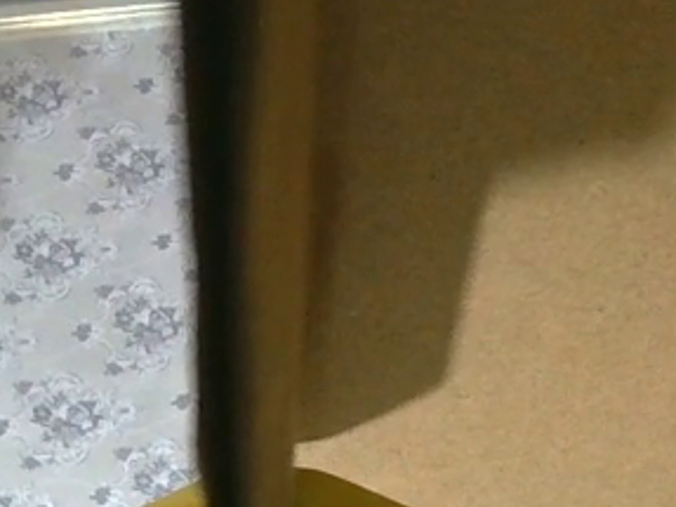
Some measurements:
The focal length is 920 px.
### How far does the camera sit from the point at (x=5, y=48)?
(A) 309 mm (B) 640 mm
B

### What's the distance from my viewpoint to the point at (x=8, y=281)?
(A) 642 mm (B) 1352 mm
A

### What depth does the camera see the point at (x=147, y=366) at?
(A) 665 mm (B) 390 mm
A

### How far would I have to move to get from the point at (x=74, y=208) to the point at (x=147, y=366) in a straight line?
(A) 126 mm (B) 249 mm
A

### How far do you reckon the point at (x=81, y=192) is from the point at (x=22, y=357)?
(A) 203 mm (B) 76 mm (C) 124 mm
C

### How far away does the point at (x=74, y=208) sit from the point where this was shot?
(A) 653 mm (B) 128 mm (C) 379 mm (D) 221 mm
A

